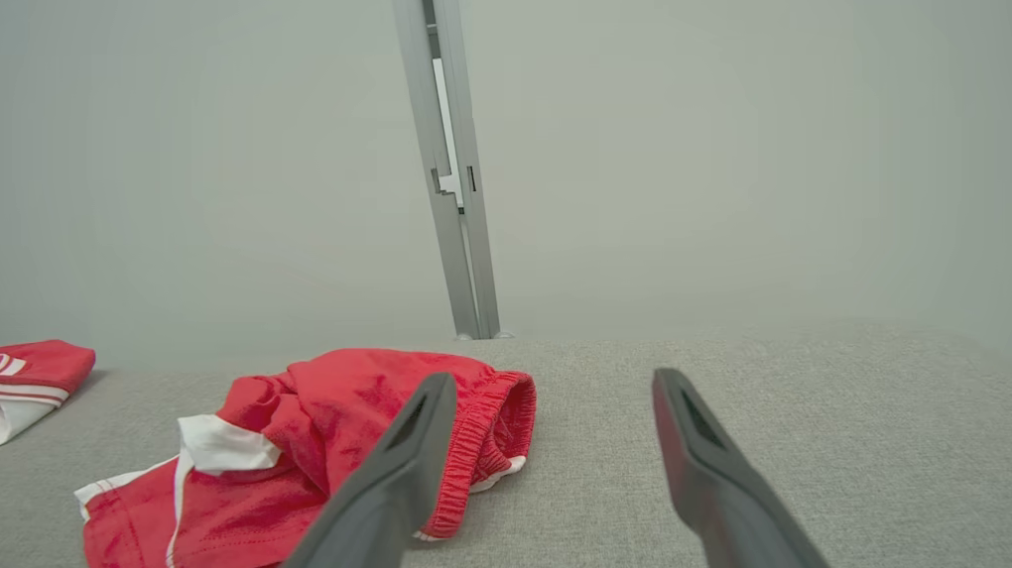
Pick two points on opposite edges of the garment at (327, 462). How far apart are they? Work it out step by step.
Real size: about 28.0 cm
Edges: (84, 545), (535, 392)
Apparent size = sqrt((535 - 84)^2 + (545 - 392)^2) = 476 px
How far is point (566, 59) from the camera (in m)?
0.637
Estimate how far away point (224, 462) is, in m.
0.232
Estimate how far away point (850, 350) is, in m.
0.418
